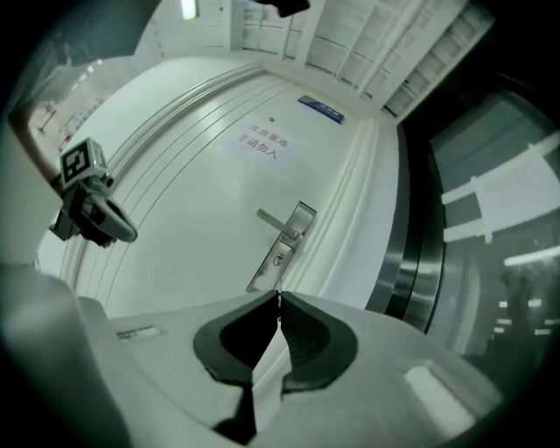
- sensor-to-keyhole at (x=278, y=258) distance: 38.0cm
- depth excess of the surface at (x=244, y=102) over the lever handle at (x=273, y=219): 16.7cm
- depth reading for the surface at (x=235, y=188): 41.9cm
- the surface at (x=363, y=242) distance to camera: 39.9cm
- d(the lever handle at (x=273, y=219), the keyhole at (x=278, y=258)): 11.8cm
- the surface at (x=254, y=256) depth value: 38.2cm
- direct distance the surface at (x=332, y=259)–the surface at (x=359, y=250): 11.4cm
